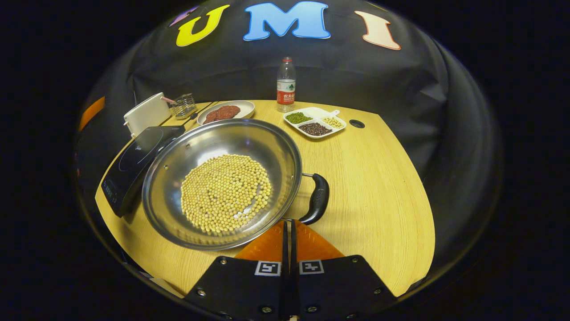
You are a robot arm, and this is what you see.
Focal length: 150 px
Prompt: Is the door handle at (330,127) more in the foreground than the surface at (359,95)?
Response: The camera can't see the door handle from here.

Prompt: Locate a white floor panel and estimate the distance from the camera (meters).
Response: The camera can't see the white floor panel from here.

